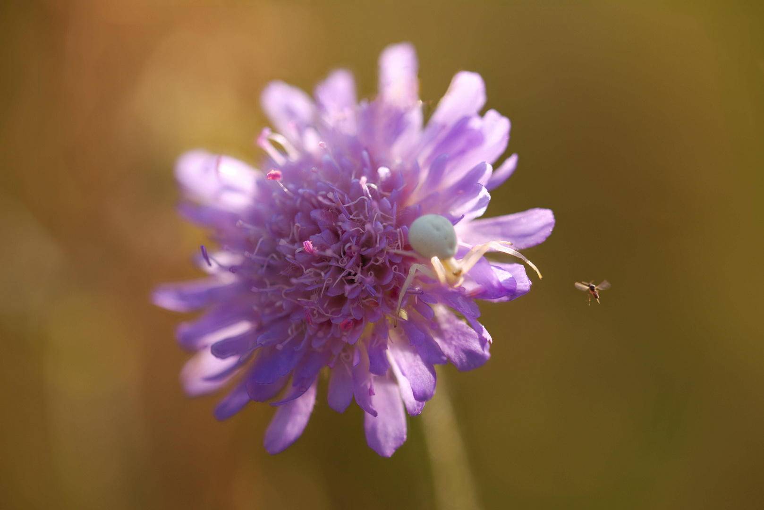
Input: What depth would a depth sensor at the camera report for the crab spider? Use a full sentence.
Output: The crab spider lies at roughly 1.6 inches from the camera.
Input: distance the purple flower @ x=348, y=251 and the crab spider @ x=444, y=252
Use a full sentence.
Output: Measured point to point, the purple flower @ x=348, y=251 and the crab spider @ x=444, y=252 are 0.3 inches apart.
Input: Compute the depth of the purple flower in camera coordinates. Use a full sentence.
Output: Relative to the camera, the purple flower sits at a depth of 1.8 inches.
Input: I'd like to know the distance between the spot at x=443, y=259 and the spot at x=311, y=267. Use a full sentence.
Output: From the spot at x=443, y=259 to the spot at x=311, y=267 it is 0.4 inches.
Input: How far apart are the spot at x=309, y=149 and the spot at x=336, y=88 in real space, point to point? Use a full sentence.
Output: The distance from the spot at x=309, y=149 to the spot at x=336, y=88 is 0.5 inches.
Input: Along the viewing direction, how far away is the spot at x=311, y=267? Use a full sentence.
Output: Looking through the camera, the spot at x=311, y=267 is about 1.8 inches away.
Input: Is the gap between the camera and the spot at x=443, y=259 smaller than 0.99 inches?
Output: No
